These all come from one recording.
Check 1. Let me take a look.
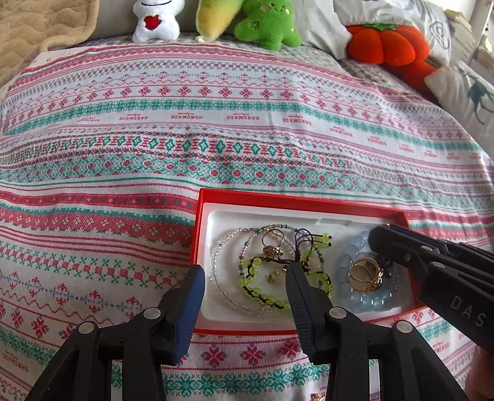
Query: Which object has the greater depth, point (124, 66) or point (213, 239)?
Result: Point (124, 66)
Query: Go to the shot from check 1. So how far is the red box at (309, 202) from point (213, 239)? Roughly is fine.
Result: 74 millimetres
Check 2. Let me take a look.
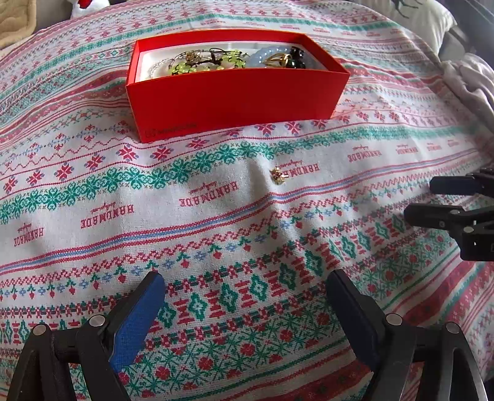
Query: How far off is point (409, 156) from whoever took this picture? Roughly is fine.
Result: 194 millimetres
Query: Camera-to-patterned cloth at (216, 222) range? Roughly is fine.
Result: 139 millimetres
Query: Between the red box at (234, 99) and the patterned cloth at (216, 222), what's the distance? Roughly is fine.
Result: 93 millimetres
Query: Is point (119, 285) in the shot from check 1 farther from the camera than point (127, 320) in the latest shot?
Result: Yes
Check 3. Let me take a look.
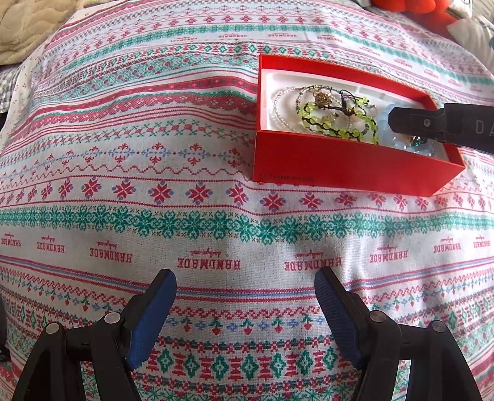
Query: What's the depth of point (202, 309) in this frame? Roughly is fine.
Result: 127 millimetres
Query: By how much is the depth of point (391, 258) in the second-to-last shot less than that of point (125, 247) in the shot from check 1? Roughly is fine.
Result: 25 millimetres
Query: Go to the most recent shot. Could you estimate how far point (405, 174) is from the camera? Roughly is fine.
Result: 144 millimetres
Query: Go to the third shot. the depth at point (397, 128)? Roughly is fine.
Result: 136 millimetres
